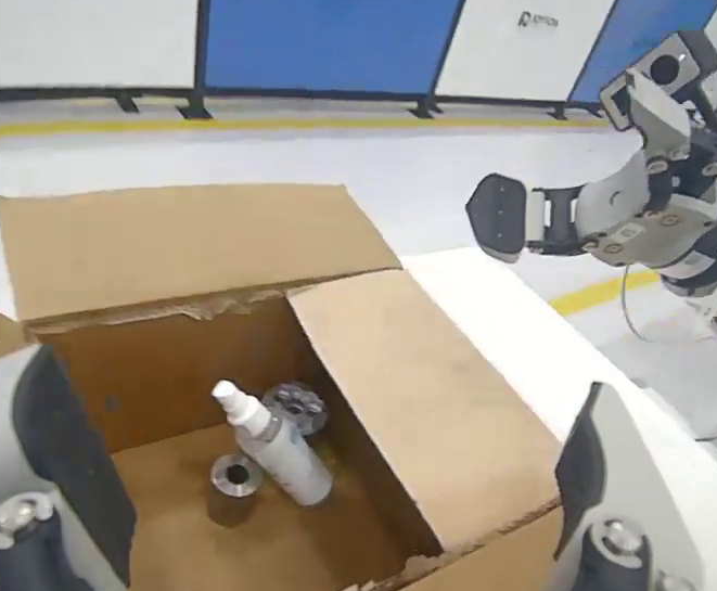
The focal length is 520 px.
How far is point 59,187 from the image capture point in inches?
74.11

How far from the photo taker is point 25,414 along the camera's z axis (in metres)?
0.080

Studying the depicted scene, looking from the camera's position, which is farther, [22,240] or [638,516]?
[22,240]

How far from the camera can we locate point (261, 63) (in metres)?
2.756

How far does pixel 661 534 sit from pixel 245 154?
2.570m

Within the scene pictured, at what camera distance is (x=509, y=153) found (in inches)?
136.28

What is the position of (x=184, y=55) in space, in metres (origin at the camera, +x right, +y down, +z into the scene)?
(-0.809, -1.115, 2.480)

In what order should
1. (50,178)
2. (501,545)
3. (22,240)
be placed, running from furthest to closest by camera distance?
(50,178)
(22,240)
(501,545)

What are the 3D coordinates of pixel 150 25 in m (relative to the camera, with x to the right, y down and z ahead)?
(-0.905, -1.171, 2.302)

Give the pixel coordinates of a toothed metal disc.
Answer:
(294, 409)

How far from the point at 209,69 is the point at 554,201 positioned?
2606 millimetres

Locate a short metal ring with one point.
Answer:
(234,484)

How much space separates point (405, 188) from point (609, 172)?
1.802 m

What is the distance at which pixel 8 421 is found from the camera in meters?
0.076

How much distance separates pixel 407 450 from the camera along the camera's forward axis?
329 millimetres

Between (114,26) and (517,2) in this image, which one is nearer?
(114,26)

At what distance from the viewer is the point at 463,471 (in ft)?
1.054

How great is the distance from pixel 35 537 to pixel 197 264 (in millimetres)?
336

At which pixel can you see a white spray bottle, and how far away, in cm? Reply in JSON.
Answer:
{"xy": [276, 451], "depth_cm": 37.7}

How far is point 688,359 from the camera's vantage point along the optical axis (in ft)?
6.629
